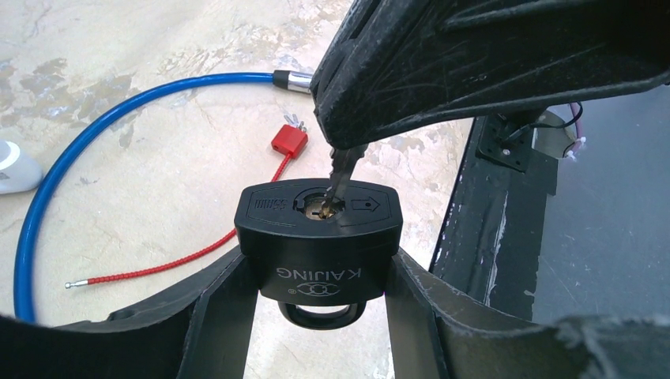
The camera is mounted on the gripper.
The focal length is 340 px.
**How much is the width of the black padlock at column 319, row 258? Roughly is fine.**
0.05 m

**How far away does the black padlock at column 319, row 258 sit from the point where this was shot? Roughly is fine.**
0.11 m

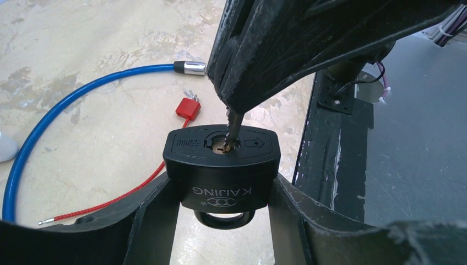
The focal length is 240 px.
**How far away does the black padlock at column 222, row 180 sit from the point where this was shot? Roughly is fine.**
0.11 m

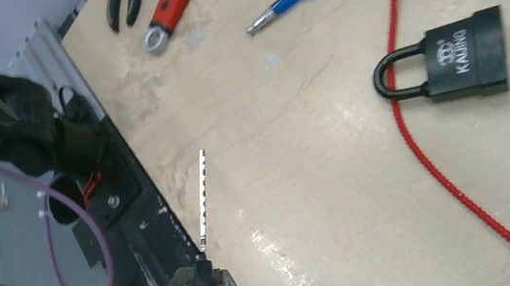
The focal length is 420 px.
**How far away does the black padlock at column 460, row 46 sit from the point where this was shot? Roughly is fine.**
0.29 m

